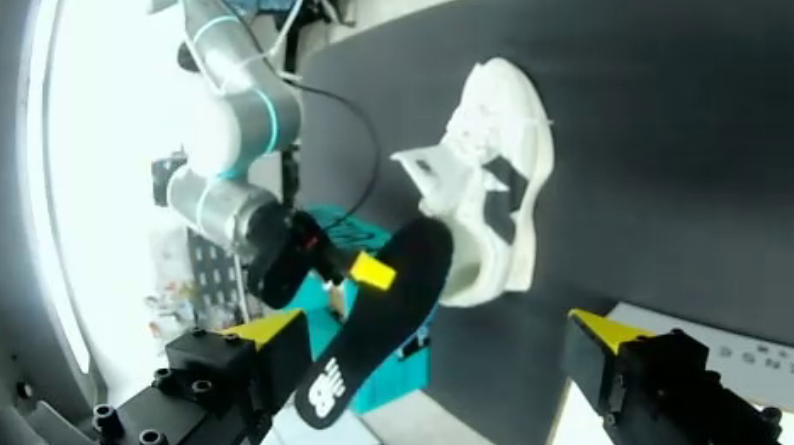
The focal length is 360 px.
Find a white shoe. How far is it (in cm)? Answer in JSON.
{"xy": [485, 172], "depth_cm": 37.5}
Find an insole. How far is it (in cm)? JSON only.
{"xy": [383, 316], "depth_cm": 32.9}
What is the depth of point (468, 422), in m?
0.541
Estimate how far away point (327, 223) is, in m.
0.699
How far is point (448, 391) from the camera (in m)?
0.577
